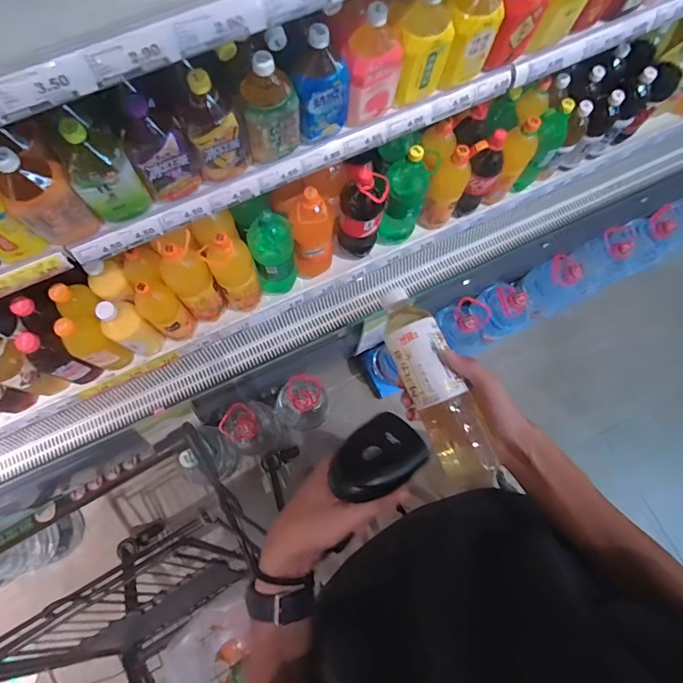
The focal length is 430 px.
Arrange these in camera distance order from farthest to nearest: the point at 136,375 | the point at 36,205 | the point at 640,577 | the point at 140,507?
the point at 140,507
the point at 136,375
the point at 36,205
the point at 640,577

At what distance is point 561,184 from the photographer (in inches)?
49.59

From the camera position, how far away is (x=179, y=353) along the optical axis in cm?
110.8

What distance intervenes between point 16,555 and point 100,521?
0.719 feet

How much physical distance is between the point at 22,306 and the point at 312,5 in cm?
77.8

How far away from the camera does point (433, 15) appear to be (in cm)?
68.0

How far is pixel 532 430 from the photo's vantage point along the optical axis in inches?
18.57

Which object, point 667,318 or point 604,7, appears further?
point 667,318

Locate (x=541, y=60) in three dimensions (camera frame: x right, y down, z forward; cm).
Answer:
(38.7, -55.3, 86.8)

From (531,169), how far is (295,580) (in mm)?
1095

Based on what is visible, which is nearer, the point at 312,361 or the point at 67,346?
the point at 67,346

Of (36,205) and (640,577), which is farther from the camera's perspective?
(36,205)

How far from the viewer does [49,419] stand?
3.638ft

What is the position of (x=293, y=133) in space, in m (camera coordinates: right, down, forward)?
(-0.088, -0.361, 0.735)

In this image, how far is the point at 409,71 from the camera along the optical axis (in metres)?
0.735

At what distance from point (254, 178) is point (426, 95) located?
35.3 cm

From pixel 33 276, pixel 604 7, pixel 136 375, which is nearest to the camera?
pixel 33 276

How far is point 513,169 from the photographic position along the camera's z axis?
1.093 metres

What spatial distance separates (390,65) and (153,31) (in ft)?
1.275

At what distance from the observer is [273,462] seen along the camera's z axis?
1293 millimetres

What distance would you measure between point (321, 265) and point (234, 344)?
1.085 feet

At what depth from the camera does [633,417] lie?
2246 millimetres

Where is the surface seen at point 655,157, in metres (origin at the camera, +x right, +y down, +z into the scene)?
(0.925, -0.549, 1.352)
